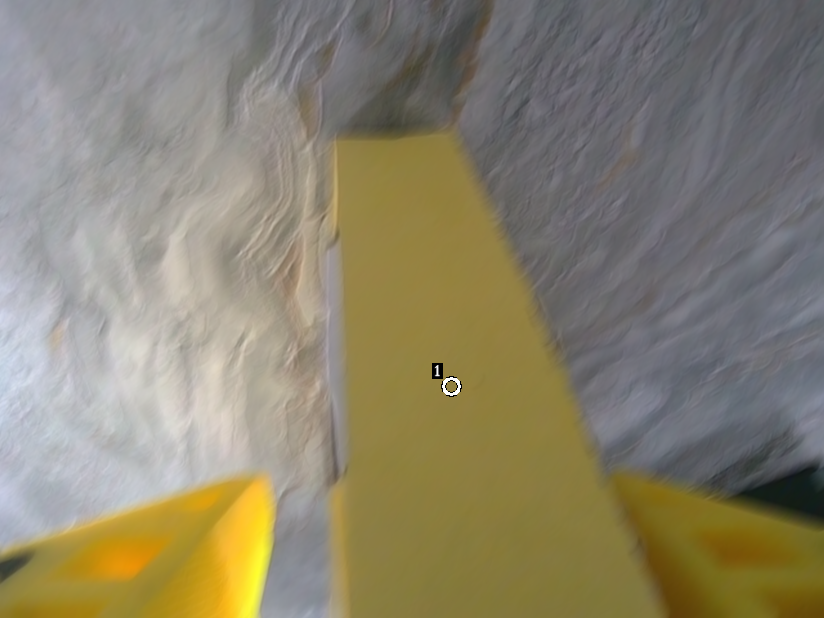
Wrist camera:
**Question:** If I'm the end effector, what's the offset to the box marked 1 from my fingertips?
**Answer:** About 0.1 in to the right, 1.2 in up and 0.3 in back.

